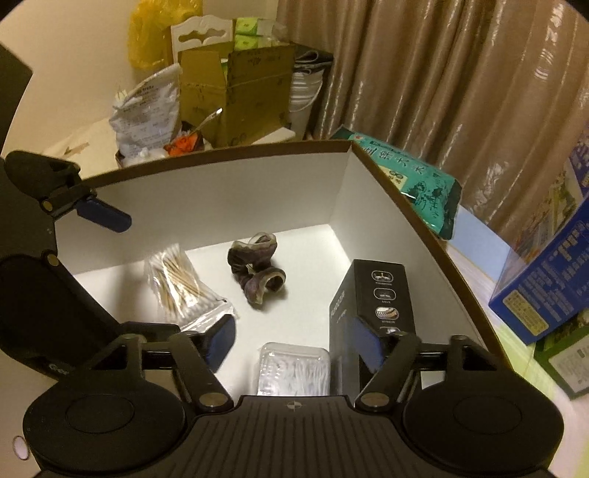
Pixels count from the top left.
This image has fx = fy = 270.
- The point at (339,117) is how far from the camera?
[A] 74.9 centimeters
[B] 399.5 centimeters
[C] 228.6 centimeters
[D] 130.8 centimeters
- D
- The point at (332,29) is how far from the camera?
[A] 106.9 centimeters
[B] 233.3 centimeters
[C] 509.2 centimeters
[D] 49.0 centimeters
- A
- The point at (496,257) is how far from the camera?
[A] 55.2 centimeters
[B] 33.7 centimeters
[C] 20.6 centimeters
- B
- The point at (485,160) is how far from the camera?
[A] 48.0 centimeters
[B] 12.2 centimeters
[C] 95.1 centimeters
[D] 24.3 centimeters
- C
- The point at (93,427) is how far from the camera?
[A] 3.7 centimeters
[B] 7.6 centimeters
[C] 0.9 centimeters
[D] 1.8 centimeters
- A
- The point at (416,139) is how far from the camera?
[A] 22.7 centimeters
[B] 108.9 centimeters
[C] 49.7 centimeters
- B
